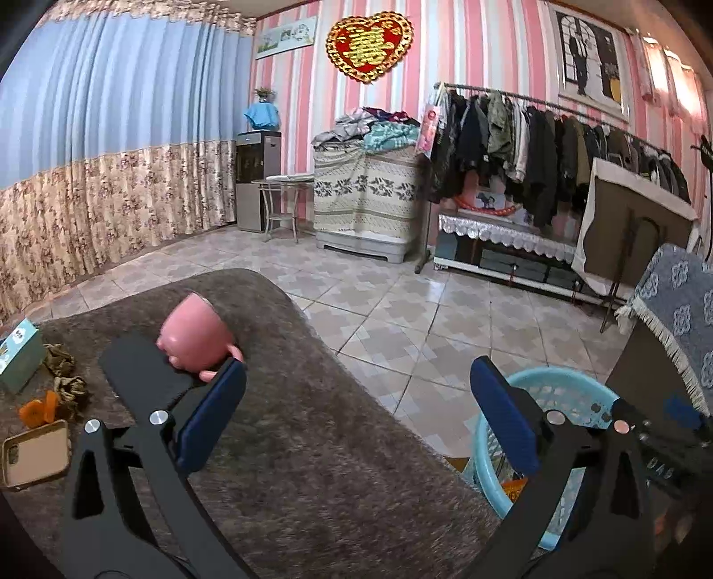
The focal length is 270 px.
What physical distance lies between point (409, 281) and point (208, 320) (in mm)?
1567

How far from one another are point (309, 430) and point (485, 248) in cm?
183.1

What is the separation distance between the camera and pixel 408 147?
5.333 ft

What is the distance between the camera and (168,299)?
355 mm

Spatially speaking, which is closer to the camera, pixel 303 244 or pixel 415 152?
pixel 415 152

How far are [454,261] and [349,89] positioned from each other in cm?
176.1

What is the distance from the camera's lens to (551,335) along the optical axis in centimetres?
121.7

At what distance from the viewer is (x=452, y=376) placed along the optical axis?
0.968m

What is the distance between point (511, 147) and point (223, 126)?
2601mm

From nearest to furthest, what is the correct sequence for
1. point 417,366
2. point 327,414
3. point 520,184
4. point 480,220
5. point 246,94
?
point 327,414 → point 417,366 → point 520,184 → point 480,220 → point 246,94

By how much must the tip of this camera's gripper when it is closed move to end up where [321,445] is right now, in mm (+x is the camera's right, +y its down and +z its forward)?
(-28, 100, 69)

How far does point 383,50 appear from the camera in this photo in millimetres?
1743

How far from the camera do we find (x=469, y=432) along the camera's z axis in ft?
2.382

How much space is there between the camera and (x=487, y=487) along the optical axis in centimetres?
15.9

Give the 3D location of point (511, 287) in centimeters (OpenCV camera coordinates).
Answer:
(111.0, 2.6, 175.1)

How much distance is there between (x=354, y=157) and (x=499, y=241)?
114.6cm

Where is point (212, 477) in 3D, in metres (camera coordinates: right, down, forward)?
(-0.113, 0.153, 0.154)

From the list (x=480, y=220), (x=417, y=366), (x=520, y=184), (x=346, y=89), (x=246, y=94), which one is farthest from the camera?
(x=246, y=94)

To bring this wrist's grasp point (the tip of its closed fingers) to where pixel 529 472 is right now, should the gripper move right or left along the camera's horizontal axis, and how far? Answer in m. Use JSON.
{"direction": "right", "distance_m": 0.048}

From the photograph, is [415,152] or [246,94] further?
[246,94]

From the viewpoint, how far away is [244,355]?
0.931 ft

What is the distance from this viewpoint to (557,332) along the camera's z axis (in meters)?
1.229

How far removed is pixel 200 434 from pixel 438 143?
1802mm

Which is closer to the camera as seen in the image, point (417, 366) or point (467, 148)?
point (417, 366)

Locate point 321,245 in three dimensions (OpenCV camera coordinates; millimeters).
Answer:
(-286, -306, 2208)

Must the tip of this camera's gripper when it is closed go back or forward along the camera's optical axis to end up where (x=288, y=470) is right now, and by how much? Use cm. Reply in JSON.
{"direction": "forward", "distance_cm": 4.2}

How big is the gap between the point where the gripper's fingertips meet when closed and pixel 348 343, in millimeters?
1034
